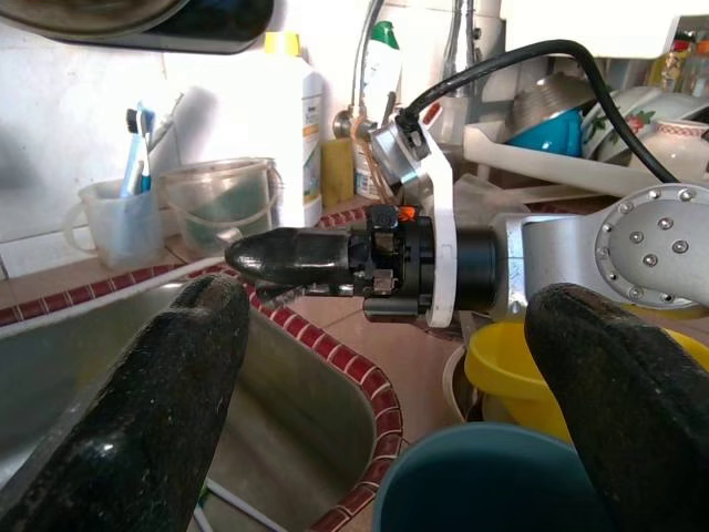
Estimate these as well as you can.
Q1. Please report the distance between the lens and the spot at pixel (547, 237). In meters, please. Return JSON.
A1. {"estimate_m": 0.217}

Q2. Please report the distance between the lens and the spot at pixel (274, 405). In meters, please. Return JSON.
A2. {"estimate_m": 0.430}

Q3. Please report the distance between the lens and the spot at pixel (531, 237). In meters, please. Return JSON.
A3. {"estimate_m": 0.220}

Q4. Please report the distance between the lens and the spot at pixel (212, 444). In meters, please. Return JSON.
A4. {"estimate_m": 0.081}

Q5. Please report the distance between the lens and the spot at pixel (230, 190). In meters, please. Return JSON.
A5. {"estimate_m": 0.445}

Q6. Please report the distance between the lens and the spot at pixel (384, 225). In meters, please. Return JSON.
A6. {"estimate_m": 0.206}

